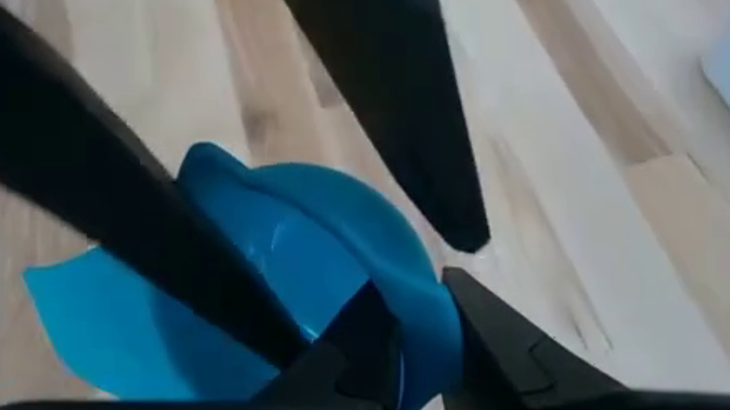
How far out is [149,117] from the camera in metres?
0.301

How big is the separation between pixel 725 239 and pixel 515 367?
240mm

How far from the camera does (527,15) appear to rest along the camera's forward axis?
32.2 cm

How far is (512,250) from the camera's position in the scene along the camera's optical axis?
255mm

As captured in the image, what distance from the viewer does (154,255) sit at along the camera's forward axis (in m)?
0.067

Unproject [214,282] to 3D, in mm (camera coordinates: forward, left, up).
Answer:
(71, 20, -10)

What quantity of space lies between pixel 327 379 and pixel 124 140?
0.118ft

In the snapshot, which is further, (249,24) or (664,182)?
(249,24)

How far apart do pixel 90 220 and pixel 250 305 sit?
0.077 ft

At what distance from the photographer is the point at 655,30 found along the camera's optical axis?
0.312 metres

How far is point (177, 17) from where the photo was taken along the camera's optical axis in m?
0.335

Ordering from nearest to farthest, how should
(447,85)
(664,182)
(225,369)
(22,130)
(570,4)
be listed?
(22,130), (447,85), (225,369), (664,182), (570,4)

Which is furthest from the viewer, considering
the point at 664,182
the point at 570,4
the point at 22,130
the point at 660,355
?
the point at 570,4

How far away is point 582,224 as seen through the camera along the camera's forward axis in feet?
0.852

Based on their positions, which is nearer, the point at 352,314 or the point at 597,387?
the point at 597,387

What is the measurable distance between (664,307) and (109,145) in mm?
247

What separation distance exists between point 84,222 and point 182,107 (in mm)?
256

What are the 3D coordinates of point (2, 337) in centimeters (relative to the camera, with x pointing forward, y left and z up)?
(24.6, 16.7, -6.1)

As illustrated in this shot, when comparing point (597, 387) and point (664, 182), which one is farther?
point (664, 182)

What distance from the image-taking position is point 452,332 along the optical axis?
85 millimetres

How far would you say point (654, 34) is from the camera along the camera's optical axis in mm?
312

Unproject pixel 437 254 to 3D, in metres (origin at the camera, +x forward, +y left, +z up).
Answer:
(0.256, -0.034, -0.023)

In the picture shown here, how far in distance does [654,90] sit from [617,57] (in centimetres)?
2.8
